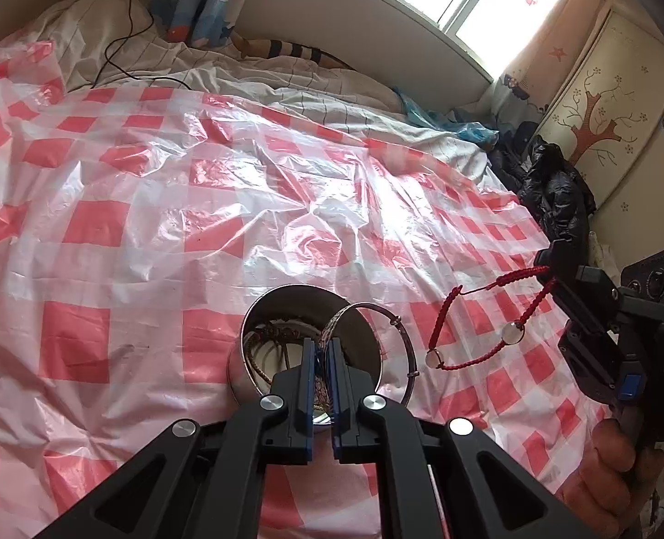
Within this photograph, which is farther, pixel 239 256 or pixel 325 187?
pixel 325 187

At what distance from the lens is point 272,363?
7.83 inches

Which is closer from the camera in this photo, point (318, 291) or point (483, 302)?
point (318, 291)

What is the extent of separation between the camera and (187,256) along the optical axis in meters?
0.209

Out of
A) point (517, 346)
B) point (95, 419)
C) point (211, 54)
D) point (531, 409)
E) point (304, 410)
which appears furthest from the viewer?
point (211, 54)

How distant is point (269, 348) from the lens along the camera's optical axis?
0.203 metres

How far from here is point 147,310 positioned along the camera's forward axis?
0.167 metres

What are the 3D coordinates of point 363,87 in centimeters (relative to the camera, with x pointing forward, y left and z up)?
(79.9, -11.3, 60.6)

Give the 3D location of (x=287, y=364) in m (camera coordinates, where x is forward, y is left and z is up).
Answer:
(0.202, 0.033, -0.071)

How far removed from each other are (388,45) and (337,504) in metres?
1.227

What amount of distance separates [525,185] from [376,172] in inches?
25.81

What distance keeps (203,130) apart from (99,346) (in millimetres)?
333

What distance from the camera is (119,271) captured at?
0.168 meters

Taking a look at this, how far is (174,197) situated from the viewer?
24.5cm

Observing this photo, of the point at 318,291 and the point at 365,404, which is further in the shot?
the point at 318,291

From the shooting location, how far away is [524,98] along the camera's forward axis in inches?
35.90

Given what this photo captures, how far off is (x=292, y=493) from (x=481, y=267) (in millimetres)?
425

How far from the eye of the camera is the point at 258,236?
268 millimetres

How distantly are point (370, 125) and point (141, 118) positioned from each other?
1.649 feet

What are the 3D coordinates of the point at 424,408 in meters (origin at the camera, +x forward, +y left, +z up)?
(0.227, -0.086, -0.126)

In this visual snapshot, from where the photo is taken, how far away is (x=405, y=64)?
35.04 inches

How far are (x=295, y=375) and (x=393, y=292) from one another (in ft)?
0.700

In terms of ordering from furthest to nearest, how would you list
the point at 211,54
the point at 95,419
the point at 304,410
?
the point at 211,54
the point at 95,419
the point at 304,410
